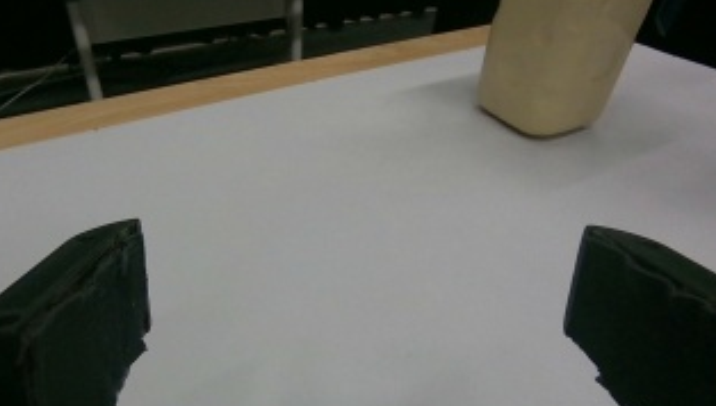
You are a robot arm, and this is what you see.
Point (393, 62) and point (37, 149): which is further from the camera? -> Point (393, 62)
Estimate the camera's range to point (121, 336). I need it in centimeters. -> 7.8 cm
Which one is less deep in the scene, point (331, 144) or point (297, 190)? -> Point (297, 190)
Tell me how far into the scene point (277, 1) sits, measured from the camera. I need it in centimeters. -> 180.7 cm
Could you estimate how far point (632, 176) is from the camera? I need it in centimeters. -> 37.9 cm
